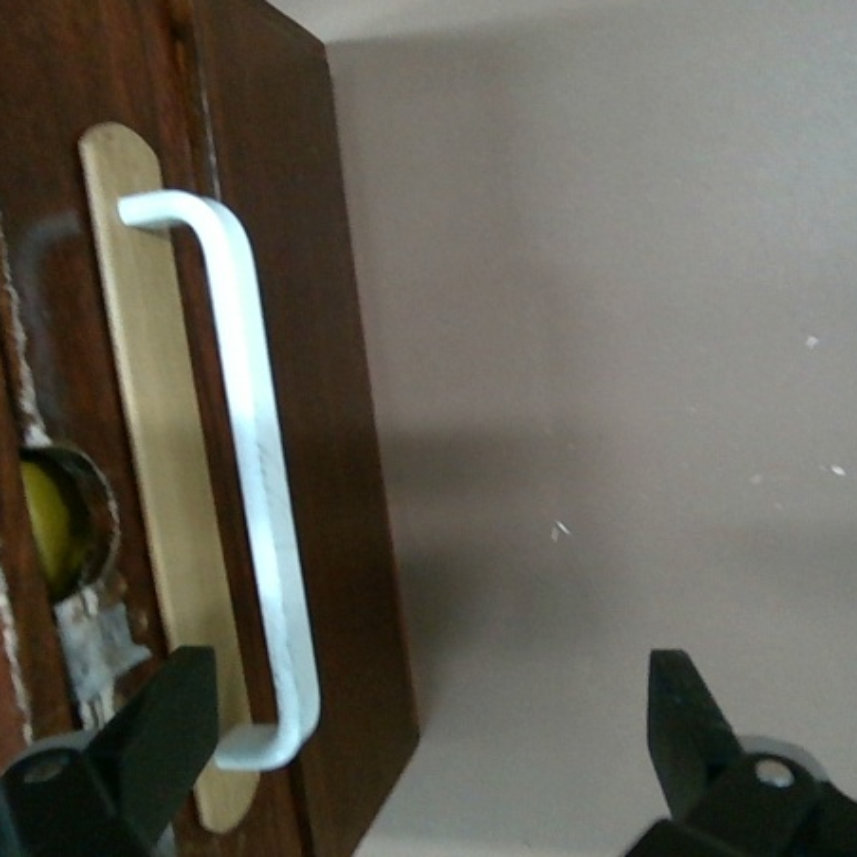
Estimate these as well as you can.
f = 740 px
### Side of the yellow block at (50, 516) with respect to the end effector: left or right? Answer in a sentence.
Measured against the claw, the yellow block at (50, 516) lies left.

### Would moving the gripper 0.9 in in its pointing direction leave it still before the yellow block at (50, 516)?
No

